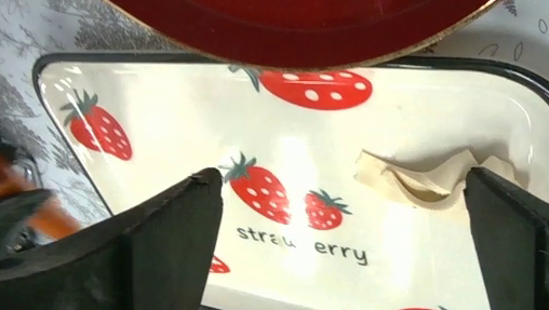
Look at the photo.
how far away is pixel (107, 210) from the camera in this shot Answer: 434 millimetres
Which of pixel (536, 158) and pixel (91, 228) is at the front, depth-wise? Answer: pixel (91, 228)
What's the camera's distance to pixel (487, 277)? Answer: 123 millimetres
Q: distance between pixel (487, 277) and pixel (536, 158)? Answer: 114 millimetres
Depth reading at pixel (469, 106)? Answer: 210 millimetres
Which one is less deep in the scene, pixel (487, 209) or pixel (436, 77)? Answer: pixel (487, 209)
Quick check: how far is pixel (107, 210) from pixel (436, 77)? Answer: 325 millimetres
